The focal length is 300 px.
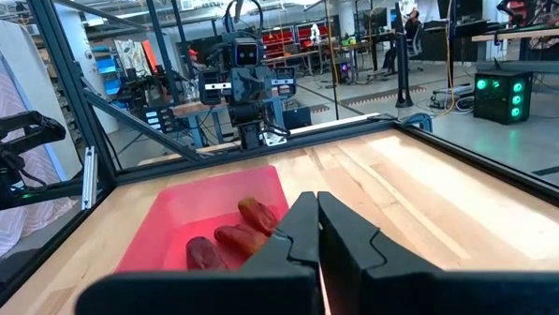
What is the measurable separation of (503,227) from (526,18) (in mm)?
3523

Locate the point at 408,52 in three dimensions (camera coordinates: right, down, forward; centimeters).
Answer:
(169.7, -138.3, 398.9)

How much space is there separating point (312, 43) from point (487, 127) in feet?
8.095

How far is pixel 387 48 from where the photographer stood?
4.594 metres

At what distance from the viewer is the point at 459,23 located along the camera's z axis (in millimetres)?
3347

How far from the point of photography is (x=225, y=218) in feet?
1.626

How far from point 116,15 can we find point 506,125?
457.6cm

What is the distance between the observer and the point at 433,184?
48.4 centimetres

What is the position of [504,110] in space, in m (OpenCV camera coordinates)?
(2.285, -0.480, 3.063)

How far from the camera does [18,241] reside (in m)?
2.575

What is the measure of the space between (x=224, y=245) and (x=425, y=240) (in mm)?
256

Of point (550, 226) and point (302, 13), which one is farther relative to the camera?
point (302, 13)

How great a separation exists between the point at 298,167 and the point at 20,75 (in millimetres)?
3529

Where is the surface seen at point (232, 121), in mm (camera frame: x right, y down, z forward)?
(-113, -87, 740)

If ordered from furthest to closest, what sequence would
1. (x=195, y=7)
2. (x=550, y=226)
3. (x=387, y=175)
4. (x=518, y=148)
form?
1. (x=195, y=7)
2. (x=518, y=148)
3. (x=387, y=175)
4. (x=550, y=226)

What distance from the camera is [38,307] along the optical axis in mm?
373

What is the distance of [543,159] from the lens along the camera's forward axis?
7.383 feet

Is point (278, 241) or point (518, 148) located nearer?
point (278, 241)

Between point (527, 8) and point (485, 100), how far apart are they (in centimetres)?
89.4

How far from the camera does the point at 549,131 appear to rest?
8.770ft

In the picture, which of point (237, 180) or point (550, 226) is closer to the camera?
point (550, 226)

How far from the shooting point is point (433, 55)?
408.4cm

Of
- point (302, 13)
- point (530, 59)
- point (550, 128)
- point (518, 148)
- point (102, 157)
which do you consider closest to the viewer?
point (102, 157)
